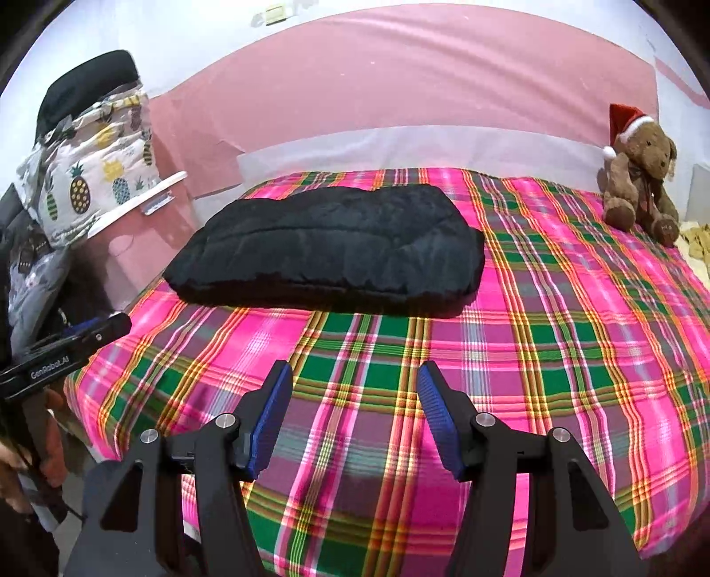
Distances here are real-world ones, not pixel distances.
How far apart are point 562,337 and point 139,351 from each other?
616 mm

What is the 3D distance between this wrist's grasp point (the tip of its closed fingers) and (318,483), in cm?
14.2

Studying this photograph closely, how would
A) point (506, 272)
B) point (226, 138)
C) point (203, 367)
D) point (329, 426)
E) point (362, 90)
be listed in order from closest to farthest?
point (329, 426) < point (203, 367) < point (506, 272) < point (362, 90) < point (226, 138)

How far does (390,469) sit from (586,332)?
1.032 feet

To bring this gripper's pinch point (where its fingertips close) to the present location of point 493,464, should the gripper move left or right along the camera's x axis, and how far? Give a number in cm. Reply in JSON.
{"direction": "right", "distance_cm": 3.6}

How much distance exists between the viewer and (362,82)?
0.667 meters

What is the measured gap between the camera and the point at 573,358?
25.0cm

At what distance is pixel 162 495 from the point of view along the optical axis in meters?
0.044

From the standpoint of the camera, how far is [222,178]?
40.01 inches

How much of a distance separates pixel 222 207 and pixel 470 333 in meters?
1.175

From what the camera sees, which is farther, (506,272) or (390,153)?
(390,153)

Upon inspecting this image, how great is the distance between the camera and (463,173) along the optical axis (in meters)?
0.753

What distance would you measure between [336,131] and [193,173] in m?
0.727

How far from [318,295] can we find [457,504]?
28.3 centimetres

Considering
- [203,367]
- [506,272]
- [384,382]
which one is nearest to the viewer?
[384,382]

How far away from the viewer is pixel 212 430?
0.068 m

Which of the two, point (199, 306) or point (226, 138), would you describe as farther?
point (226, 138)

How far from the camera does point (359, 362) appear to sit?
0.301 metres

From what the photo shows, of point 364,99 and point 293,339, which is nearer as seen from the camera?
point 293,339

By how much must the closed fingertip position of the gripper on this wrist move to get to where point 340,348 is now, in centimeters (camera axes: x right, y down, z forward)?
(-1.6, 2.3, 19.3)

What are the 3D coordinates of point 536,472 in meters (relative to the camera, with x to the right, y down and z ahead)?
(0.057, 0.054, 0.057)

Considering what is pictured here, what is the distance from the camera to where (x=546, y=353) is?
269 mm

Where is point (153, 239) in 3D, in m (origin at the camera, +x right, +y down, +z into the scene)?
(-0.566, -0.168, 0.609)

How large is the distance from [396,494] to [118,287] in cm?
79.2

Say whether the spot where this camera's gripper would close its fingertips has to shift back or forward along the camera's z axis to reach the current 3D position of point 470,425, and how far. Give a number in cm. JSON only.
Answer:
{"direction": "back", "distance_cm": 5.6}

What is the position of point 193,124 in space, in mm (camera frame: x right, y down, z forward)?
(-695, -757, 855)

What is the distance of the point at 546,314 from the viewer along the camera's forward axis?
316mm
